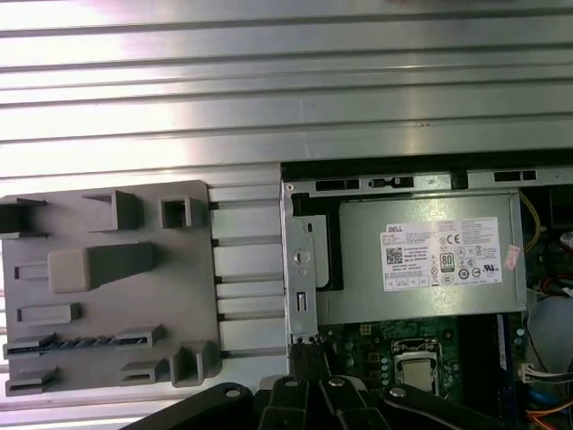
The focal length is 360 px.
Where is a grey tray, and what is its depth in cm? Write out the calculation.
Position in the image: (116, 296)
Endpoints: (101, 189), (114, 386)
Size in pixels = sqrt((114 - 101)^2 + (386 - 189)^2) = 197 px
True size: about 20.4 cm
Depth = focal length * true size / size in pixels = 360 * 20.4 / 197 = 37.3 cm
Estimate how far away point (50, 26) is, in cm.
38.2
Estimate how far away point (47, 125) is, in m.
0.379
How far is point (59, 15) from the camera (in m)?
0.382
